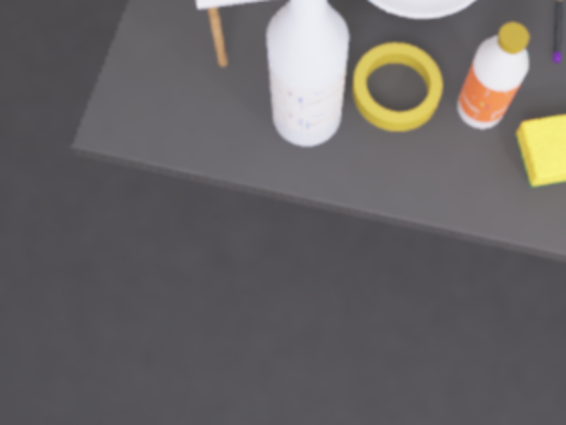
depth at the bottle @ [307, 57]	757 millimeters.
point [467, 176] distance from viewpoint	933 millimeters.
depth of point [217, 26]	892 millimeters.
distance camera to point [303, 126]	896 millimeters.
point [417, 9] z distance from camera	984 millimeters.
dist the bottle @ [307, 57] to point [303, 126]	147 millimeters.
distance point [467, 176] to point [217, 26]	321 millimeters.
